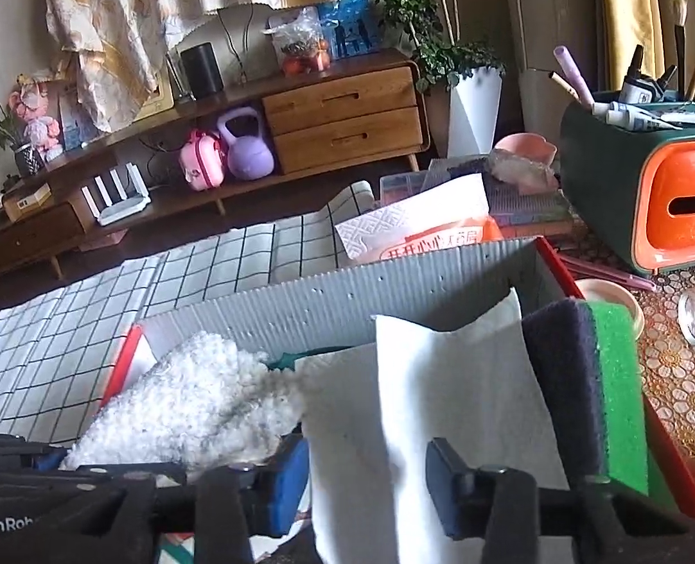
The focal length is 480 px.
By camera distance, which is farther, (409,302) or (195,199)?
(195,199)

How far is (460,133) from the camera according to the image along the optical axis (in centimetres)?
161.5

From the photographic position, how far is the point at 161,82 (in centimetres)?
167.8

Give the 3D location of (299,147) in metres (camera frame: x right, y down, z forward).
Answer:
(-0.169, -0.467, 1.613)

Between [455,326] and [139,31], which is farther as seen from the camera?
[139,31]

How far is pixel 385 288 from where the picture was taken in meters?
0.290

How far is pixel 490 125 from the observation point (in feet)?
5.331

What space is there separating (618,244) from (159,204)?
5.761ft

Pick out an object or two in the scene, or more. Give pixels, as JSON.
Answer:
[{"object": "white paper napkin", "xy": [443, 385]}]

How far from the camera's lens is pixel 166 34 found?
1.508 m

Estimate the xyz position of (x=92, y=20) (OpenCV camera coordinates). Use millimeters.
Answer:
(-987, -1040, 1461)

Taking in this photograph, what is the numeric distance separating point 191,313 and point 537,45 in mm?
1573

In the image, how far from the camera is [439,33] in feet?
4.996

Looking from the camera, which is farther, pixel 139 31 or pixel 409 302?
pixel 139 31

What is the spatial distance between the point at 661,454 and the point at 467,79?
5.115 ft

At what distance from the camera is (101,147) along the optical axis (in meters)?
1.633

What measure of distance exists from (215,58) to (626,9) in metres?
1.466

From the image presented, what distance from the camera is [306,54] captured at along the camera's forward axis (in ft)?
5.101
